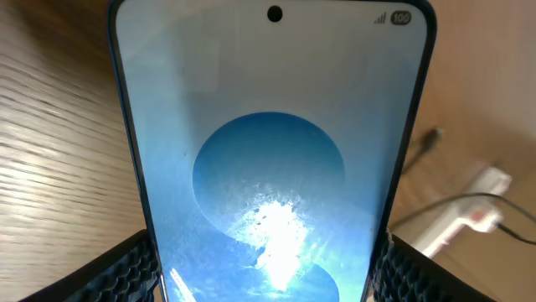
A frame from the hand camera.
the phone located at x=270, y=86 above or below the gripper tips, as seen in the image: above
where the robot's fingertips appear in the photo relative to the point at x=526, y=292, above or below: above
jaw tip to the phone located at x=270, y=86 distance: 0.056 m
